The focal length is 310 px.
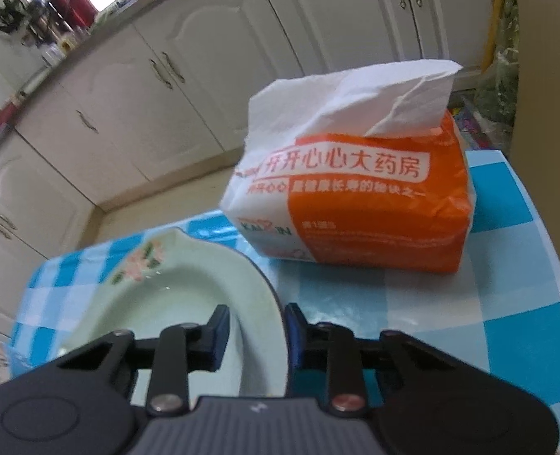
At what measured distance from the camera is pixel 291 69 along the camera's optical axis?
845 millimetres

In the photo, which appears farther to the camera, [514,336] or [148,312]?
[148,312]

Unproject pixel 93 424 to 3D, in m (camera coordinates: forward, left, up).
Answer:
(0.040, 0.034, -0.036)

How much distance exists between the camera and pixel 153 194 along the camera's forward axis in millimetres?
1275

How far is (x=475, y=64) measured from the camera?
2.507ft

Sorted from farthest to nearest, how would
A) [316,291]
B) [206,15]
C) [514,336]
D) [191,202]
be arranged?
[191,202] > [206,15] > [316,291] > [514,336]

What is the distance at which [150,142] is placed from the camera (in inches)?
41.20

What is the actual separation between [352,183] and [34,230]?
133.0 centimetres

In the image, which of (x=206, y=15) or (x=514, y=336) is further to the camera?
(x=206, y=15)

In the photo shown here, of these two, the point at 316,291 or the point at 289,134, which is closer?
the point at 289,134

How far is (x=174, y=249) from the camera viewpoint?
0.192 meters

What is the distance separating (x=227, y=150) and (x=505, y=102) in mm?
927

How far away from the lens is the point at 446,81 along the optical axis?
0.104 meters

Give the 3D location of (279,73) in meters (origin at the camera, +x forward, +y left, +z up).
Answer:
(0.857, -0.005, 0.468)

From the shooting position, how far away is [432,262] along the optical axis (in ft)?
0.457

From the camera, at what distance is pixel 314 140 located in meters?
0.144

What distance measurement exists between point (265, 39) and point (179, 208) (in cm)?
69.5

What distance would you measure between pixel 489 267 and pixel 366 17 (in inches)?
32.90

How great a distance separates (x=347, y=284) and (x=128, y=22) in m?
0.934

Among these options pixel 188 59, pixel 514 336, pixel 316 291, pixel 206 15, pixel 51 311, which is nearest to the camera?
pixel 514 336

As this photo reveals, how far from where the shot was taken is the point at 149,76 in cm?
83.4

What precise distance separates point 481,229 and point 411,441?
15.8 cm

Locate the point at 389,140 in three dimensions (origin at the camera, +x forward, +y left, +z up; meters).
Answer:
(0.133, -0.051, 0.040)
